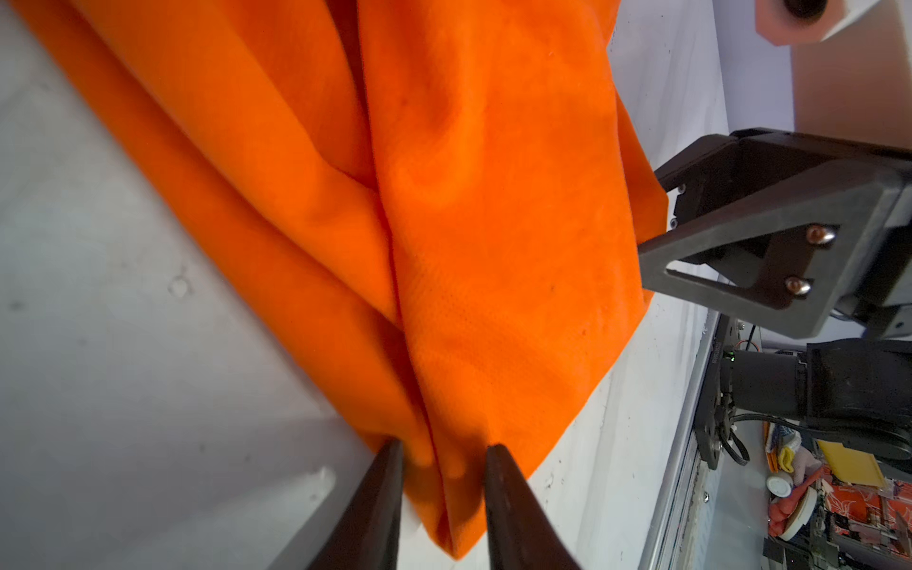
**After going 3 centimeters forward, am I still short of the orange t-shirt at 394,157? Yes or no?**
no

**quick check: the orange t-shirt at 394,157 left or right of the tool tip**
Going by the photo, left.

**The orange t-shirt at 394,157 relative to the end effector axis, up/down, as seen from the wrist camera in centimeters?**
Should be 7.8 centimeters up.

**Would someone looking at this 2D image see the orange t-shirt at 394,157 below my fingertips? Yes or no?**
No.

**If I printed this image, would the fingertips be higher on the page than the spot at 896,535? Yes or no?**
Yes.

